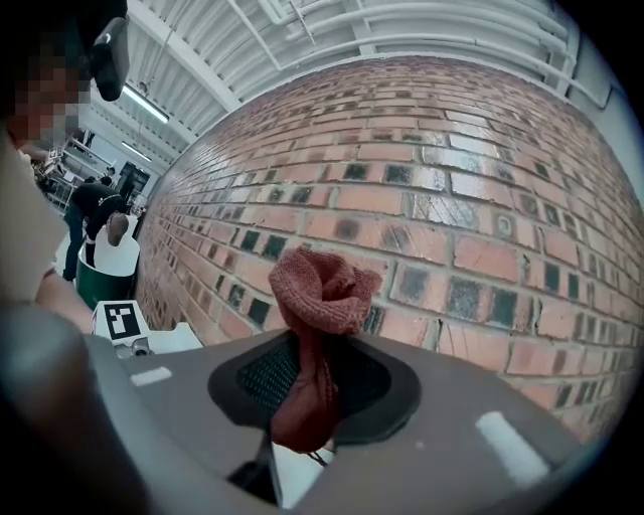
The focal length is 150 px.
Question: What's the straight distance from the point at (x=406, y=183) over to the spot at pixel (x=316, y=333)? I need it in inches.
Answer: Estimated: 10.6 inches.

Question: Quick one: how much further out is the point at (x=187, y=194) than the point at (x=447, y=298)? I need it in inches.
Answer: The point at (x=187, y=194) sits 21.7 inches further back.

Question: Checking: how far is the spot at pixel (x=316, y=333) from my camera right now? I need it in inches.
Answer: Somewhere near 3.3 inches.

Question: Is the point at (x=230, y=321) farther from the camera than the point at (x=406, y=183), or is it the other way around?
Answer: The point at (x=230, y=321) is the more distant one.

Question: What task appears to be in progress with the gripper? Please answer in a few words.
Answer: Picking up or holding a knitted item

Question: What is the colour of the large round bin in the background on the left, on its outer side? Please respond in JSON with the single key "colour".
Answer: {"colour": "green"}

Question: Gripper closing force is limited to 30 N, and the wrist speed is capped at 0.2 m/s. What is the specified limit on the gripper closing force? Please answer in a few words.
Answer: 30 N

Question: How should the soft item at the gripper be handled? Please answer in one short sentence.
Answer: Grip it gently and avoid snagging or stretching the fabric.

